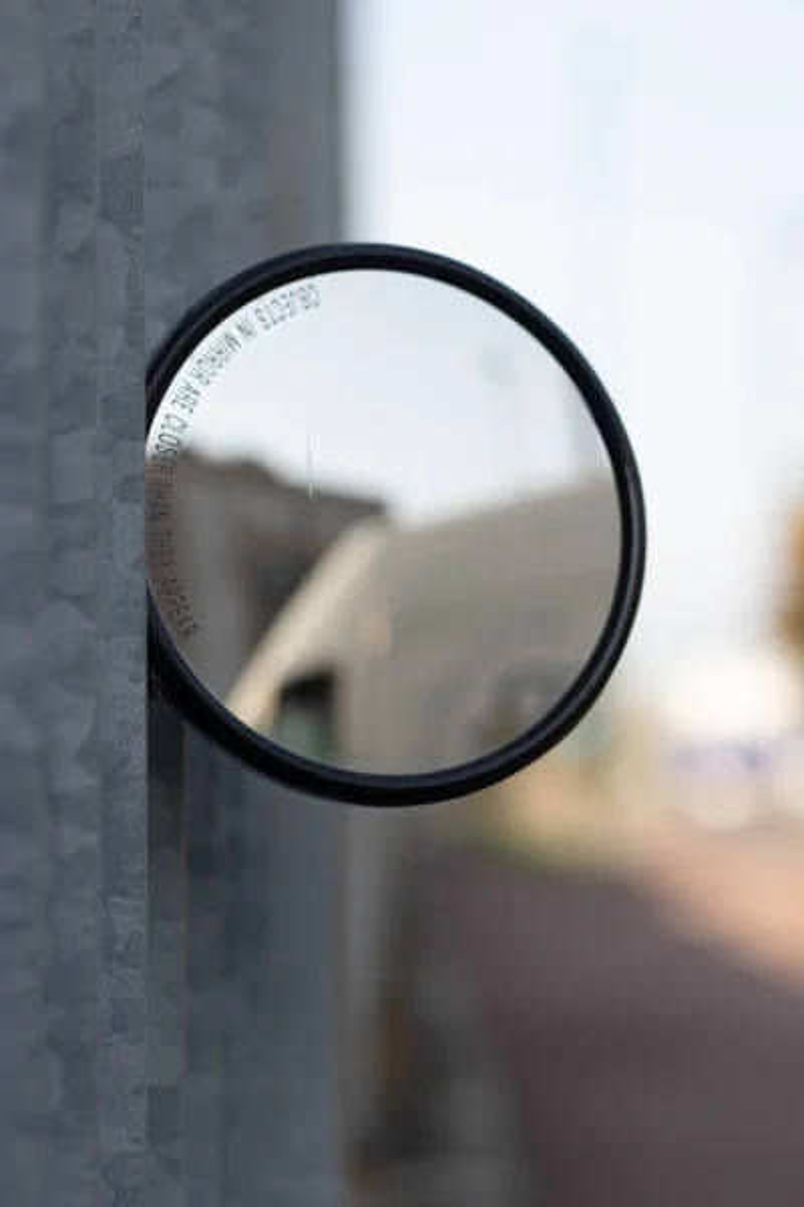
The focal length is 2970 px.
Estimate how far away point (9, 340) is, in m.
0.36
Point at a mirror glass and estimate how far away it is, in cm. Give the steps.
Pixel: (380, 522)
Opposite edges: (280, 288), (481, 751)
Apparent span = √((481 − 280)² + (751 − 288)²) = 505 px
Real span ≈ 7.7 cm
Depth = focal length × real span / apparent span = 2970 × 7.7 / 505 = 45.3 cm
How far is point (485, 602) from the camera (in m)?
0.51
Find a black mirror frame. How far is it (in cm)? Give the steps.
Pixel: (606, 646)
Opposite edges: (380, 244), (417, 803)
Apparent span = √((417 − 380)² + (803 − 244)²) = 560 px
Real span ≈ 7.5 cm
Depth = focal length × real span / apparent span = 2970 × 7.5 / 560 = 39.8 cm
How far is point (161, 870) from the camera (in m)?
0.43
